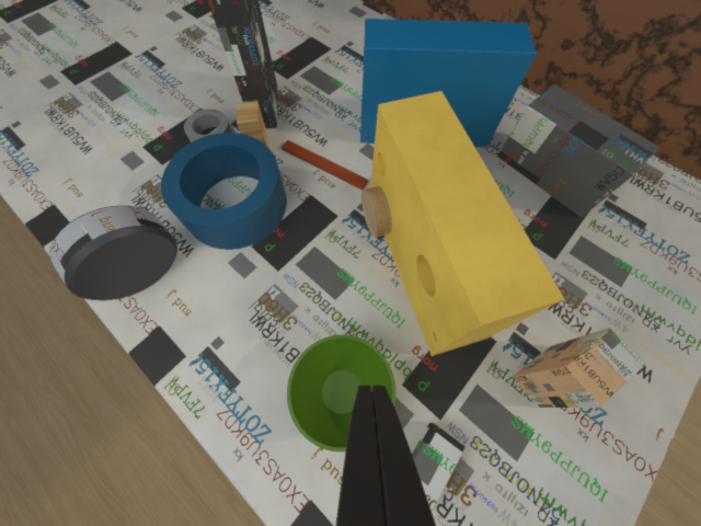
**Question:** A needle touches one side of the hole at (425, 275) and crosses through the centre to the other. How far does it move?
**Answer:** Around 1.3 in.

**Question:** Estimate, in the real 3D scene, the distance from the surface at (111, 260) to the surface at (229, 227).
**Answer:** Around 3.7 in.

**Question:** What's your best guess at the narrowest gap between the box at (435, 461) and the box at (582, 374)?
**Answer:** Around 2.9 in.

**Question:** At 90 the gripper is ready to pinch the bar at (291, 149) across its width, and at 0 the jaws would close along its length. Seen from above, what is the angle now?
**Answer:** Around 31°.

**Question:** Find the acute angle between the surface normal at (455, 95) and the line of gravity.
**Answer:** Around 90°.

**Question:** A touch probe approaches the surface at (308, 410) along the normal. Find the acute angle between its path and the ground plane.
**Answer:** Around 33°.

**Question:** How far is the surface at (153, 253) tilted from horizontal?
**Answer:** Around 90°.

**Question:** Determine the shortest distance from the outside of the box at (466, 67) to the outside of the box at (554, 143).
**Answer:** Around 0.7 in.

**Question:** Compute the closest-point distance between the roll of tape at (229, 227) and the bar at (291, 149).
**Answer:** Around 1.3 in.

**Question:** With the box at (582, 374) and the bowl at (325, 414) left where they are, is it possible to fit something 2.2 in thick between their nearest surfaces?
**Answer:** Yes.

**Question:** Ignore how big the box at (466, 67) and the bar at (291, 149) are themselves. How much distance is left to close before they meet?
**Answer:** Around 1.7 in.

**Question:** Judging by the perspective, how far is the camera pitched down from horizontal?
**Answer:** Around 66°.

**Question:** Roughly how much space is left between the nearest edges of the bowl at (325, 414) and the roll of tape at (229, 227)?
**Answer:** Around 5.0 in.

